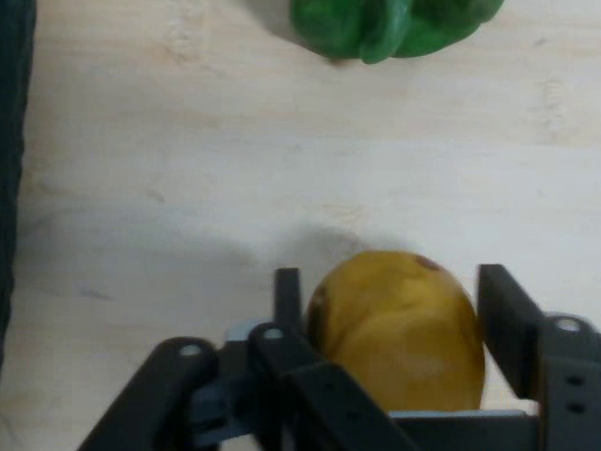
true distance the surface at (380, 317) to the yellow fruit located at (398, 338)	0.6 cm
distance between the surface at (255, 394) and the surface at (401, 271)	5.7 cm
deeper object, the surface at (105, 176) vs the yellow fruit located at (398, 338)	the surface at (105, 176)
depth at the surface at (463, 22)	21.3 cm
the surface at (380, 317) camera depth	16.8 cm
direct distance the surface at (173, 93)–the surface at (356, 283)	9.4 cm
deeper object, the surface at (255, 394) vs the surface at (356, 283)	the surface at (356, 283)
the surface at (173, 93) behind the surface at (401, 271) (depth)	4.8 cm
